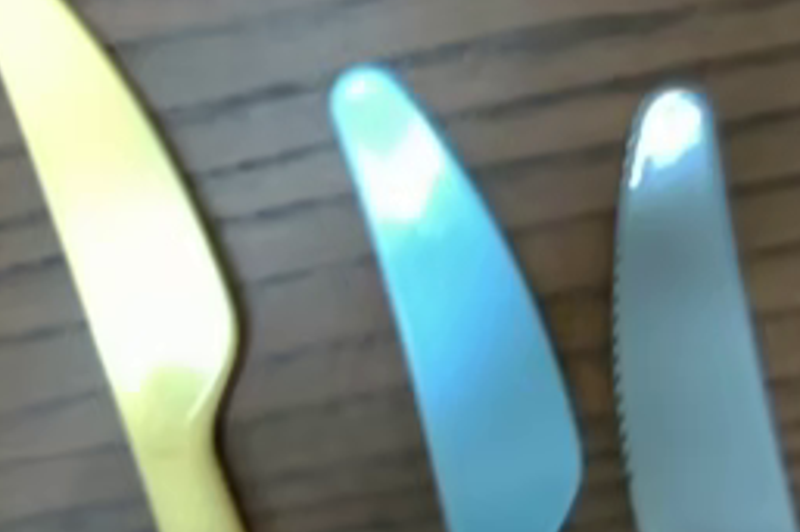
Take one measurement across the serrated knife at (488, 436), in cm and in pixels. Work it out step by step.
Physical size ≈ 2.2 cm
Opposite edges: (432, 450), (571, 417)
Size in the image = √((571 - 432)² + (450 - 417)²) = 143 px
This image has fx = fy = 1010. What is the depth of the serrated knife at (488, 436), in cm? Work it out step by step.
Depth = focal length × physical size / size in the image = 1010 × 2.2 / 143 = 15.5 cm
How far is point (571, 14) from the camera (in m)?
0.154
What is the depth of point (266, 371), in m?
0.162
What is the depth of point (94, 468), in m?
0.166
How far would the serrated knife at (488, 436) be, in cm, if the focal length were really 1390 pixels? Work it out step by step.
Depth = focal length × physical size / size in the image = 1390 × 2.2 / 143 = 21.4 cm
